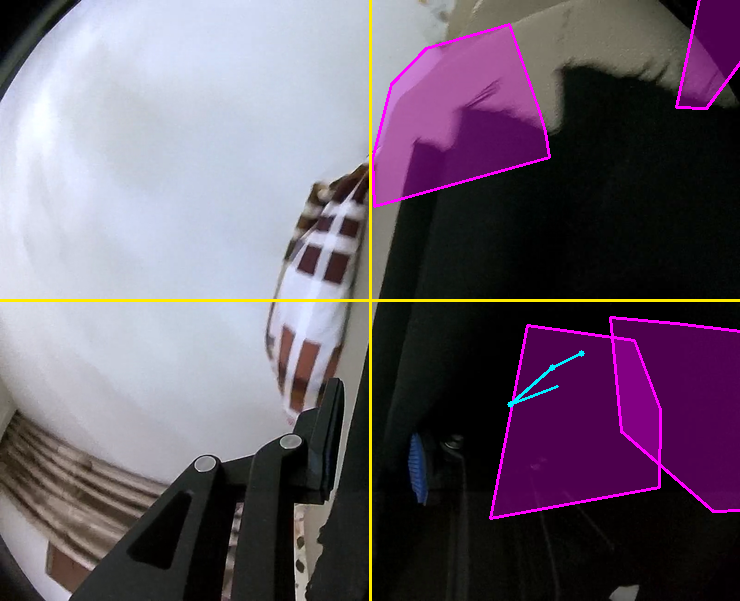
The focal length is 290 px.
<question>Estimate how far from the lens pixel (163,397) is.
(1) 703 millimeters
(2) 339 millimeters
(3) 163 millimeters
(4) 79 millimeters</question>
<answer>(1)</answer>
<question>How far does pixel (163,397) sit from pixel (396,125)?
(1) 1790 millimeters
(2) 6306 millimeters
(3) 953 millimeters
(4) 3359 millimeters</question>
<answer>(3)</answer>
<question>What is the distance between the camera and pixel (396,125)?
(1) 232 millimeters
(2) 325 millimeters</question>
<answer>(2)</answer>
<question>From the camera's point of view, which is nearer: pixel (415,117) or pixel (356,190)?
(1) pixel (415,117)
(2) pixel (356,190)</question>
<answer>(1)</answer>
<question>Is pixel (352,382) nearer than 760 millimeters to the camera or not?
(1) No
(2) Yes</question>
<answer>(2)</answer>
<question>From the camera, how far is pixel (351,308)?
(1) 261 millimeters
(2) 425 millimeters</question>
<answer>(2)</answer>
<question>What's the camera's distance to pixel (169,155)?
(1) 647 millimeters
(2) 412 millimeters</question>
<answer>(2)</answer>
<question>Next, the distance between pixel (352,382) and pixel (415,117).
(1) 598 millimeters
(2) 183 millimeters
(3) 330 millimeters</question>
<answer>(3)</answer>
